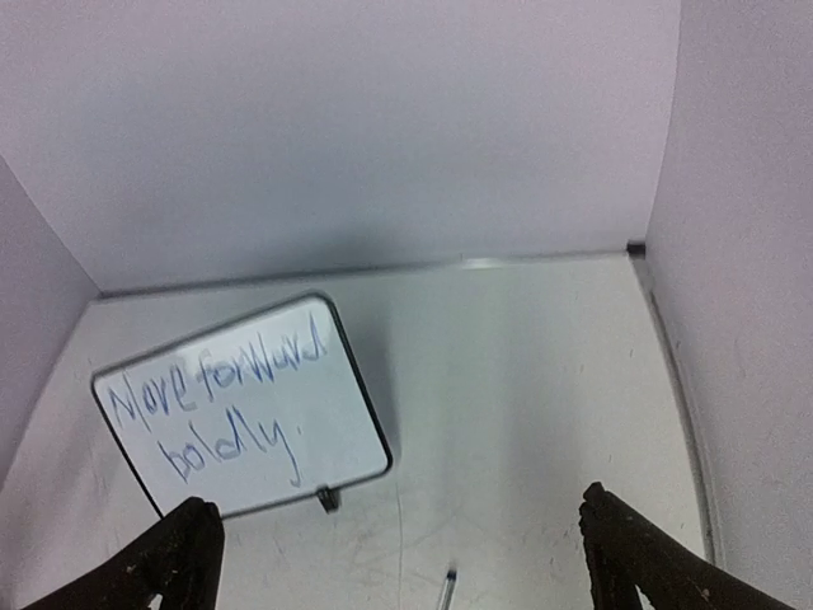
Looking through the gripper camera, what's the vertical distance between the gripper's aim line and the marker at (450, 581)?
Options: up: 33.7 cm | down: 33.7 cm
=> down: 33.7 cm
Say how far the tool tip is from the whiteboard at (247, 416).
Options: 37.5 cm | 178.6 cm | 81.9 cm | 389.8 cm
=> 37.5 cm
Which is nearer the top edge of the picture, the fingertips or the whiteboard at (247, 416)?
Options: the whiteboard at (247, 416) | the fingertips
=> the whiteboard at (247, 416)
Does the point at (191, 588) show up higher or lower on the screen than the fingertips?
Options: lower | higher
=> lower
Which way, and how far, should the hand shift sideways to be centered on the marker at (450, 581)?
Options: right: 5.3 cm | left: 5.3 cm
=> right: 5.3 cm
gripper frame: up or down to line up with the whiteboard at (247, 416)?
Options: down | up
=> down
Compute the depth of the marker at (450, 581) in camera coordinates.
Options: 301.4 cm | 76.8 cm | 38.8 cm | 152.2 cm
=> 38.8 cm
